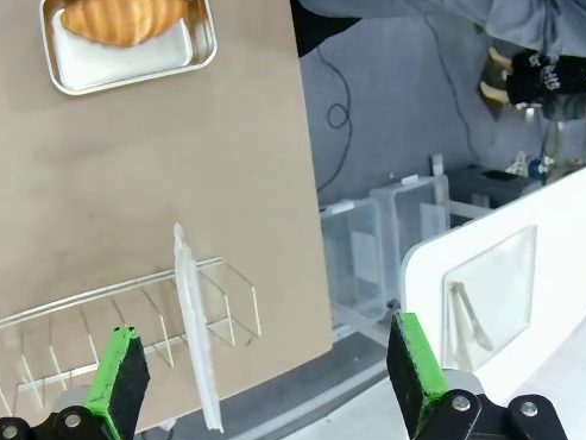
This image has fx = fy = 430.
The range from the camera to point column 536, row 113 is 2.36 m.
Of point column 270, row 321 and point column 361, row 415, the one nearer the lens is point column 270, row 321.
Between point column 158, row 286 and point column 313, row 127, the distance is 1.21 m.
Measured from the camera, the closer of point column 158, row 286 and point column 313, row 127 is point column 158, row 286.
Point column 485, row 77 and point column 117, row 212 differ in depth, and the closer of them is point column 117, row 212.
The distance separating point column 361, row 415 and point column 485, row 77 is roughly 1.88 m.
